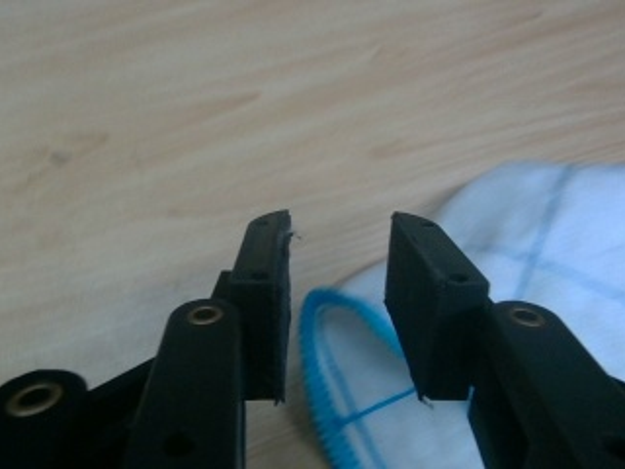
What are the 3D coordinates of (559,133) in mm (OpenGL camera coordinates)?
(116, 47, -202)

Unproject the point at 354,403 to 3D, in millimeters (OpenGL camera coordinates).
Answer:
(13, -54, -135)

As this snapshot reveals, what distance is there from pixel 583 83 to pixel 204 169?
196 mm

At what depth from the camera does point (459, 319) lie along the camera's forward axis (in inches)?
3.03

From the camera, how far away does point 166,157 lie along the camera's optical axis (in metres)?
0.18

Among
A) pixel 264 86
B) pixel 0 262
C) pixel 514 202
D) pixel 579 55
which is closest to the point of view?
pixel 0 262

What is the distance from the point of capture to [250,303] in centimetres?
7.7

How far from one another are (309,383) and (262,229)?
62 mm

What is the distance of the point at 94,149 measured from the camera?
0.604ft

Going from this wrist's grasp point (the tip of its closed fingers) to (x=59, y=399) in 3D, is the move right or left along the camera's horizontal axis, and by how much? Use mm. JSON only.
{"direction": "left", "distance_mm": 41}

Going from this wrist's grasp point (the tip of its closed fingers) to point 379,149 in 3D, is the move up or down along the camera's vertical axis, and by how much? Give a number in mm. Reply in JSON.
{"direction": "up", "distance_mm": 46}

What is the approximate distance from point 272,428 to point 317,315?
3.9 cm

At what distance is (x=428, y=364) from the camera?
0.08m

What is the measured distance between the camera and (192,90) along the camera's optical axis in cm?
20.5

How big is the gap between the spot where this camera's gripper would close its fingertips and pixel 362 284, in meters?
0.05

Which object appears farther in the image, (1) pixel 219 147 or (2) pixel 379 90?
(2) pixel 379 90

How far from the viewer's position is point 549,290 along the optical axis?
16.2 centimetres

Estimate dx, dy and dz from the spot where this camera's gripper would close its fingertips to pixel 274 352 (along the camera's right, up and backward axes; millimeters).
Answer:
(-14, -15, 34)

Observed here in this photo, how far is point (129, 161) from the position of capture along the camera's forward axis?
0.18m

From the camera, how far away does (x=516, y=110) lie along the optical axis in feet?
0.68

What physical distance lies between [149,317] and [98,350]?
0.064ft

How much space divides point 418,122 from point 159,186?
0.400 feet

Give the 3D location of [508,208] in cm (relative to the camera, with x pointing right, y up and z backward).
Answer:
(8.2, 1.1, -18.0)

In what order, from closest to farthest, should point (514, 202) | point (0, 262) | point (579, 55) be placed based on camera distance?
point (0, 262)
point (514, 202)
point (579, 55)

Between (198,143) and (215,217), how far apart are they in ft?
0.13

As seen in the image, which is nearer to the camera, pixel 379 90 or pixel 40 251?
pixel 40 251

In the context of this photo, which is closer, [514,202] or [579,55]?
[514,202]
